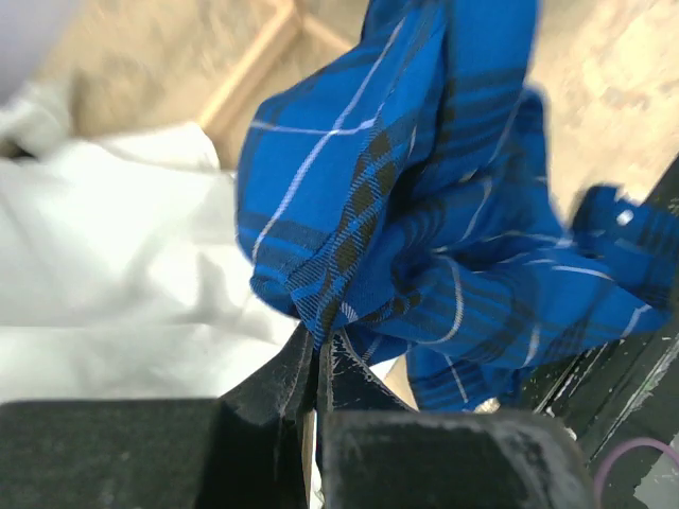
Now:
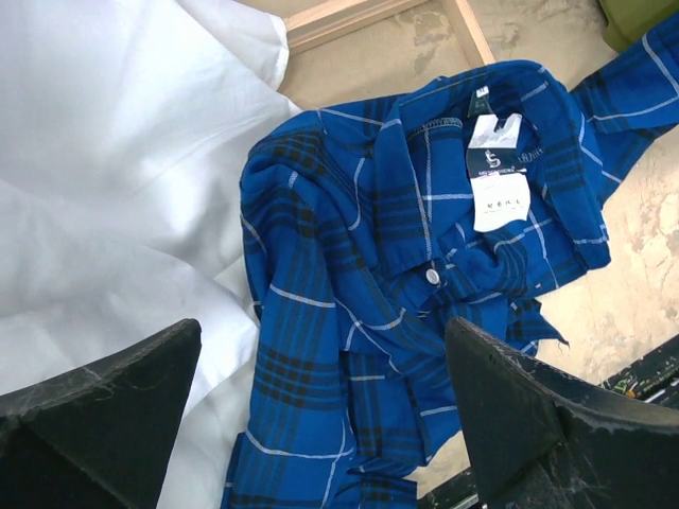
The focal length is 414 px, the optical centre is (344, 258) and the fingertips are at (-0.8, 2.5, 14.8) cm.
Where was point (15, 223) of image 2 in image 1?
[65, 349]
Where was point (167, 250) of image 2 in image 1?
[185, 321]
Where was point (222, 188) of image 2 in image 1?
[207, 258]
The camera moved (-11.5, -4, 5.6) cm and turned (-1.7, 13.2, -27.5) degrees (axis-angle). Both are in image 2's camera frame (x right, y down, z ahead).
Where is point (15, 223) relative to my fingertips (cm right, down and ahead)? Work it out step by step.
Match in image 1: (65, 349)
Lens distortion: small
With the camera's turn undone = (65, 349) rotated by (1.7, -13.2, 27.5) degrees = (-110, 160)
Shift in x = -110 - 15 = -125 px
Pixels from centre = -110 - 344 = -454 px
Depth = (focal length * move right - pixels from centre * move ahead) / shift = (414 * (-11.5) - (-454) * 5.6) / (-125) = (-4761 - (-2542.4)) / (-125) = -2218.6 / (-125) = 17.7 cm
Right of the camera: about -14.3 cm
Down from the camera: about -1.5 cm
From the fingertips = (right, down, depth) - fingertips = (-14.3, -1.5, 17.7) - (-0.8, 2.5, 14.8) = (-13.5, -4.0, 2.9) cm
Between the fingers? no
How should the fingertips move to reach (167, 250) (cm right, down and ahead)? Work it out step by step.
Match in image 1: (185, 321)
Lens distortion: small
With the camera's turn undone = (185, 321) rotated by (1.7, -13.2, 27.5) degrees = (56, 201)
Shift in x = 56 - 167 = -111 px
Pixels from centre = 56 - 344 = -288 px
Depth = (focal length * move right - pixels from centre * move ahead) / shift = (414 * (-11.5) - (-288) * 5.6) / (-111) = (-4761 - (-1612.8)) / (-111) = -3148.2 / (-111) = 28.4 cm
Right of the camera: about -12.3 cm
Down from the camera: about -0.5 cm
From the fingertips = (right, down, depth) - fingertips = (-12.3, -0.5, 28.4) - (-0.8, 2.5, 14.8) = (-11.5, -3.0, 13.6) cm
Between the fingers? no
